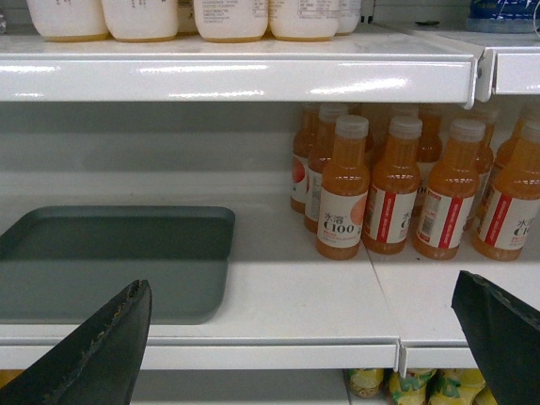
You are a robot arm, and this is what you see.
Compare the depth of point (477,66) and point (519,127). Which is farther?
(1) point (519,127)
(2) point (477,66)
(1)
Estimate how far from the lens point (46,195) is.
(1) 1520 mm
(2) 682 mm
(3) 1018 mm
(2)
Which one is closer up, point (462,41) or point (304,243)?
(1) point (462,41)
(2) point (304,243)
(1)
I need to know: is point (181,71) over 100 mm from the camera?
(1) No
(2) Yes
(2)
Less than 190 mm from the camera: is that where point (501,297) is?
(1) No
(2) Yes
(2)
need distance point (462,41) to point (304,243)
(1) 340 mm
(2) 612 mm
(1)
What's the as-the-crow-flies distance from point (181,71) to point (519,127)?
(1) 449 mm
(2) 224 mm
(1)
